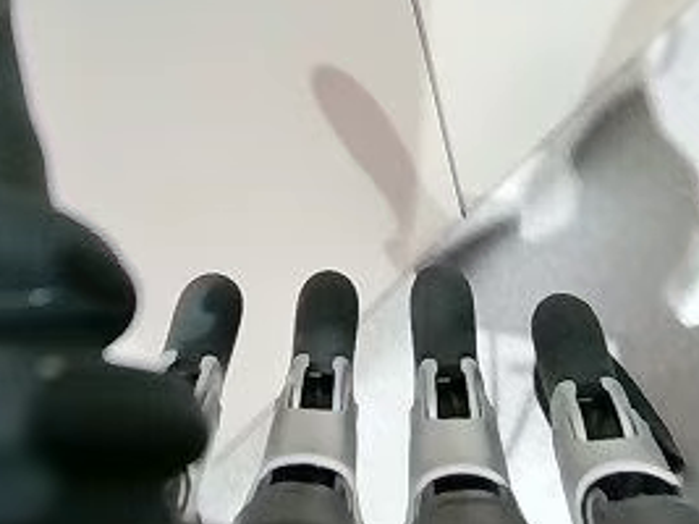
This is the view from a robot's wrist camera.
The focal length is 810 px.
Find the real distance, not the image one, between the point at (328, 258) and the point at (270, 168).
0.135 metres.
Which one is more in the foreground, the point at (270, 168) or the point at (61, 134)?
The point at (61, 134).
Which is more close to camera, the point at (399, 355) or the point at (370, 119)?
The point at (370, 119).
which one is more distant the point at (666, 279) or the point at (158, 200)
The point at (666, 279).
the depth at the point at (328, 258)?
0.457 metres.
